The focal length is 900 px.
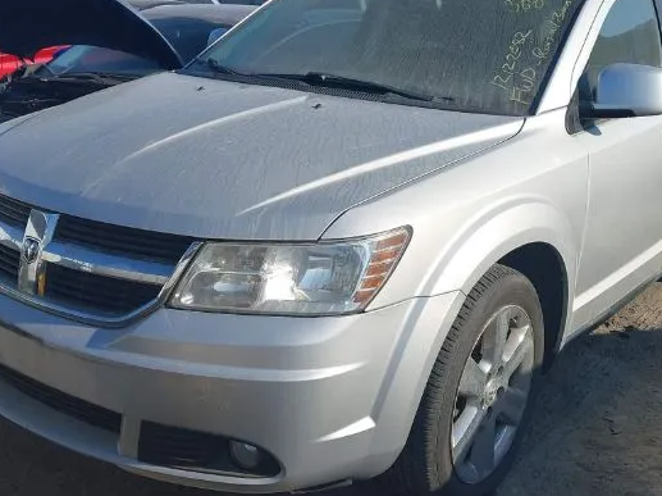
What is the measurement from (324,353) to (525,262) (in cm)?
109

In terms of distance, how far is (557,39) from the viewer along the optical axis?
11.3 ft

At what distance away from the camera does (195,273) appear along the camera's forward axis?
7.99ft

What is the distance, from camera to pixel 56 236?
8.65ft

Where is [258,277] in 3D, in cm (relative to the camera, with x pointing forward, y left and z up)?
(243, 20, -8)

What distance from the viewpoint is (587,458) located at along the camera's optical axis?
346cm

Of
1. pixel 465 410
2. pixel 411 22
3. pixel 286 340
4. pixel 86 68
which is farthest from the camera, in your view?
pixel 86 68

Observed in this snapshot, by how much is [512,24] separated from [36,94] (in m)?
3.47

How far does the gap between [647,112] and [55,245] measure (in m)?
2.12

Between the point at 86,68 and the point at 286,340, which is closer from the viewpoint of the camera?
the point at 286,340

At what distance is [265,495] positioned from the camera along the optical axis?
313 centimetres

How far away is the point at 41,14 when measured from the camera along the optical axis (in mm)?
5775

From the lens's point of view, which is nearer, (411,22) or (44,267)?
(44,267)

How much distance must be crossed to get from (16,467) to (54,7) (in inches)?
131

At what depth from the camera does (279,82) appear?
363 centimetres

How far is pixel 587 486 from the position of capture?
327 cm

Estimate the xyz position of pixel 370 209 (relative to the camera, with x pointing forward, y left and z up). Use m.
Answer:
(2.47, -0.11, 0.11)

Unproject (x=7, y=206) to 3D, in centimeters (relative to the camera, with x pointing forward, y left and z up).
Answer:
(284, 102, 13)

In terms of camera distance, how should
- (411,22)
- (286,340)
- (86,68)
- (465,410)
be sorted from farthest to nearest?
(86,68), (411,22), (465,410), (286,340)

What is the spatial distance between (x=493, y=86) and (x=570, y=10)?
536mm

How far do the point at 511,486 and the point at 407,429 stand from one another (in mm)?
828

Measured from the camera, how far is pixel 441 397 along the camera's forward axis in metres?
2.69
